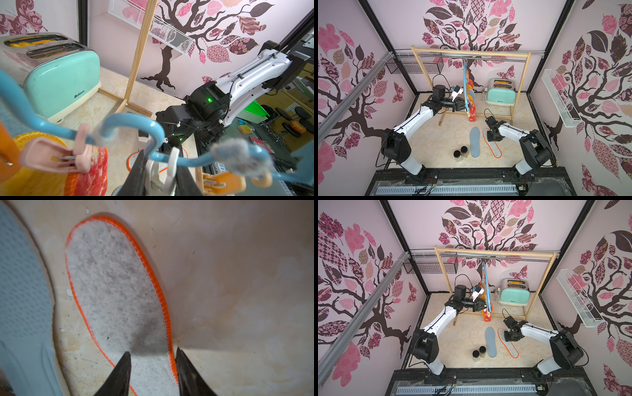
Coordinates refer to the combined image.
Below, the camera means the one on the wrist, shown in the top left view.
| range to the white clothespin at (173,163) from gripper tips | 2.4 centimetres. |
